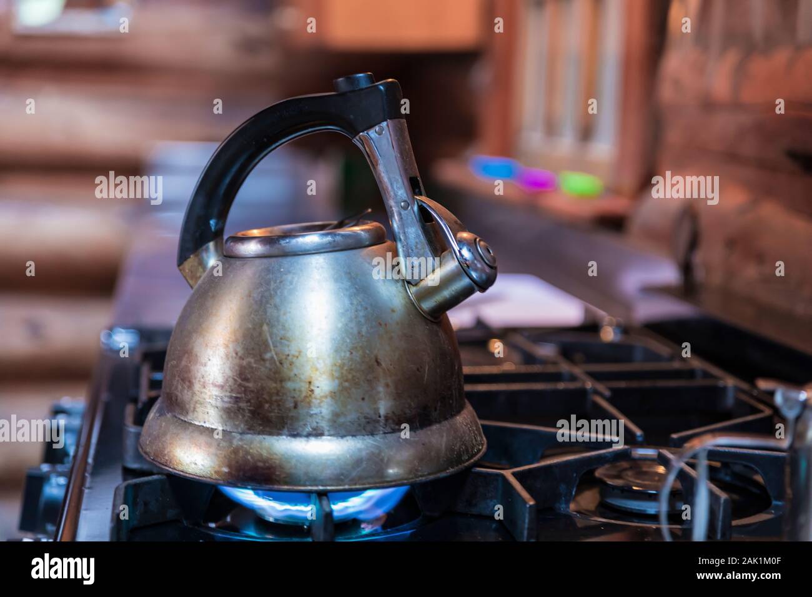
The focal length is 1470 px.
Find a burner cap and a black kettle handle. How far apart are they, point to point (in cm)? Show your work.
Burner cap: pixel (636, 486), depth ≈ 93.4 cm
Black kettle handle: pixel (268, 137), depth ≈ 93.1 cm
Offset in the image plane ≈ 32.2 cm
Depth offset = 93.4 − 93.1 = 0.3 cm
Distance = √(offset in the image plane² + depth offset²) = √(32.2² + 0.3²) = 32.2 cm
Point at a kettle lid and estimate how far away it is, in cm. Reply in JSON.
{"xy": [303, 240], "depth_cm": 88.0}
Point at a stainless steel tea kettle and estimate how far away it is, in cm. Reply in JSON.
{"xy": [318, 323], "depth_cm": 86.2}
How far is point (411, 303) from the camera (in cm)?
88.8
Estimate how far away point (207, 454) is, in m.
0.865
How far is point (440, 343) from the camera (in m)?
0.900
